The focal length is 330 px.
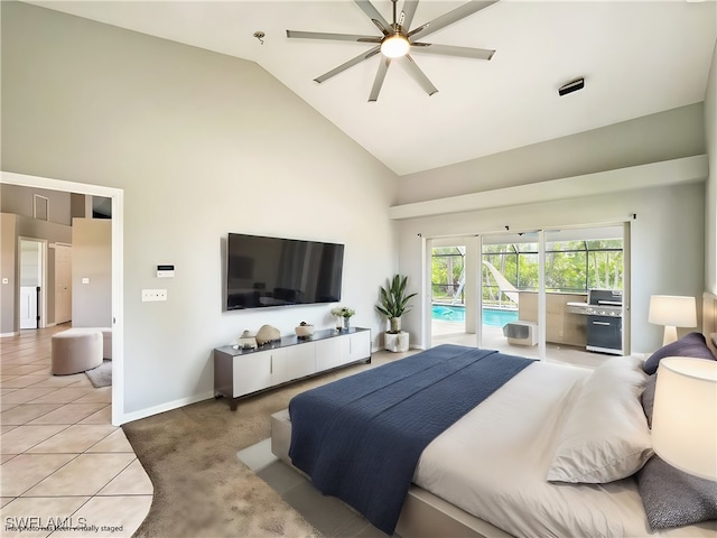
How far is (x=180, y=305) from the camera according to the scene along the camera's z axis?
355cm

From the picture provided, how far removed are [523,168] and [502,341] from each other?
9.07 ft

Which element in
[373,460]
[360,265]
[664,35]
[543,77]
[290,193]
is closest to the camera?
[373,460]

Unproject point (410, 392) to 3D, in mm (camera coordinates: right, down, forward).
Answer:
(370, 880, 2312)

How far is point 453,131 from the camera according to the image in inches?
190

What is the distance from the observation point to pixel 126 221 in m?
3.19

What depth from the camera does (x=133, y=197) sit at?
3.23 m

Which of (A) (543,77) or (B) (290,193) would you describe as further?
(B) (290,193)

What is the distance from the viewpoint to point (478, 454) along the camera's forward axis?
1614mm

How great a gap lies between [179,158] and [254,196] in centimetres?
93

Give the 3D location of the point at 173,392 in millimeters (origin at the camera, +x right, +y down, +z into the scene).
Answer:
(-1986, 1326, 3484)

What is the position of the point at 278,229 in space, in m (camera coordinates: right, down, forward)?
(-1.09, -0.54, 4.43)

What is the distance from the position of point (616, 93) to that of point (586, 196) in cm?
119

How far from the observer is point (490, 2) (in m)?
2.09

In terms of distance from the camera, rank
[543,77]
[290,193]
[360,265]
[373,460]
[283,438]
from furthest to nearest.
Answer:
[360,265] → [290,193] → [543,77] → [283,438] → [373,460]

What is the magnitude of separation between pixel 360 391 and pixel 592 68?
13.0ft

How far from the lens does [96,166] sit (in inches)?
119

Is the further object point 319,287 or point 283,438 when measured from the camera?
point 319,287

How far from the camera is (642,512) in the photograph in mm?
1247

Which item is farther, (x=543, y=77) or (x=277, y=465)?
(x=543, y=77)

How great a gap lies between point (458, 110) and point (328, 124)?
1.97 meters

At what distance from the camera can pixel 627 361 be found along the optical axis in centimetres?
250

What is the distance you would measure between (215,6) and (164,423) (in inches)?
159
